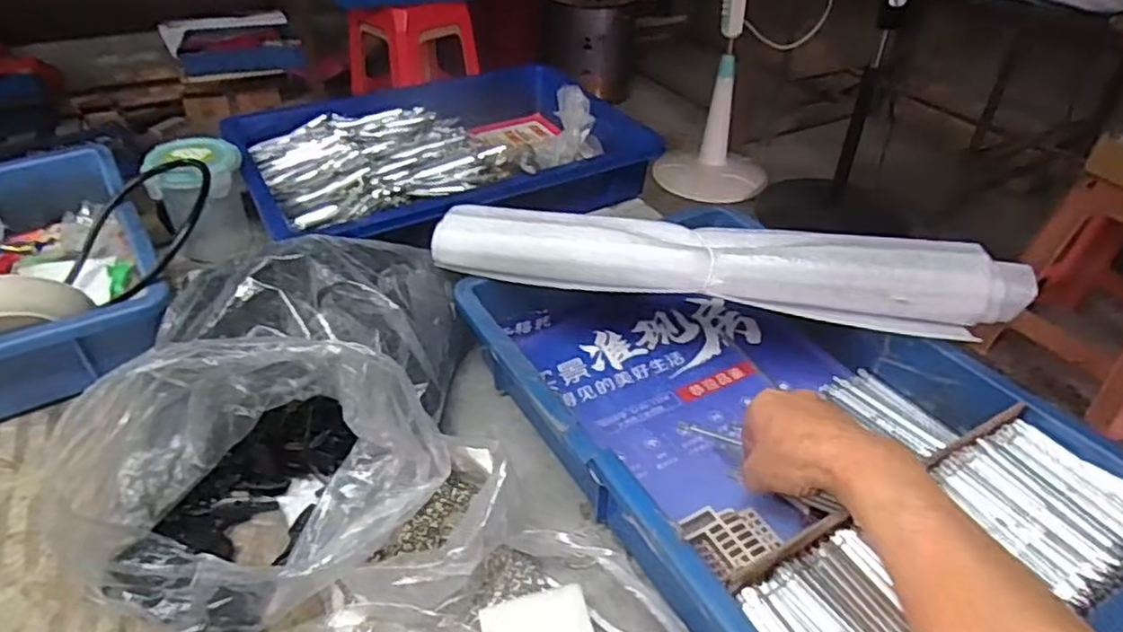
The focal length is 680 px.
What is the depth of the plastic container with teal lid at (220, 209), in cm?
66.7
